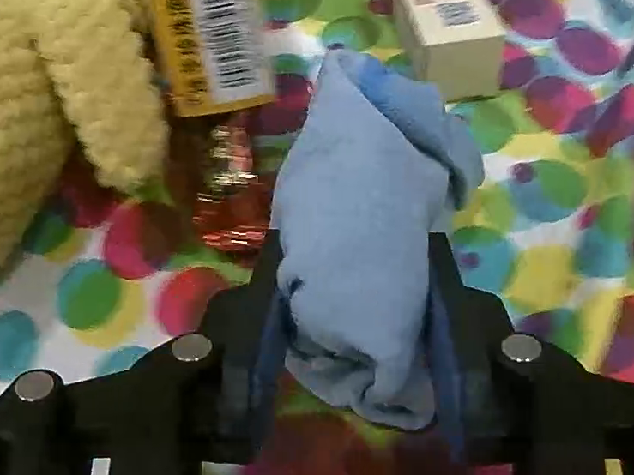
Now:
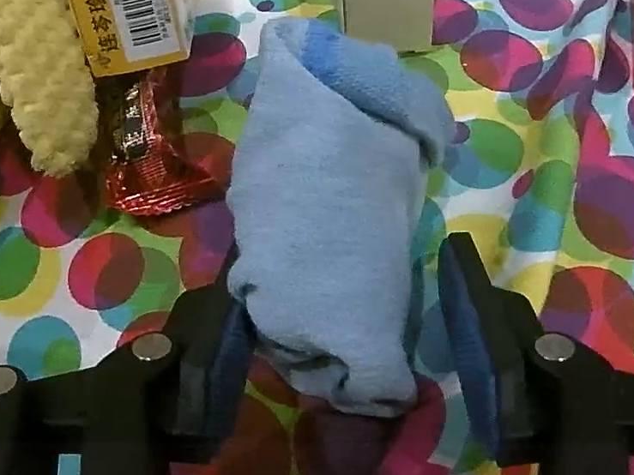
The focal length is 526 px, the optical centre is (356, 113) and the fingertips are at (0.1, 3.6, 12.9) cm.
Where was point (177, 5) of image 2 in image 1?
[262, 49]
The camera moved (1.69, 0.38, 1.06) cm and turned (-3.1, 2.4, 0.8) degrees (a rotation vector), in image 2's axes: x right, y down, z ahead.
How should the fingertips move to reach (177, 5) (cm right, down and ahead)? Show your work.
Same point in image 1: (262, 49)
Lens distortion: too large to triangulate
Depth by eye ≈ 13.4 cm
Right of the camera ≈ -4.8 cm
Down from the camera ≈ -2.9 cm
Offset = (right, down, depth) − fingertips = (-4.8, -2.9, 13.4) − (0.1, 3.6, 12.9) = (-4.9, -6.5, 0.5) cm
Between the fingers? no
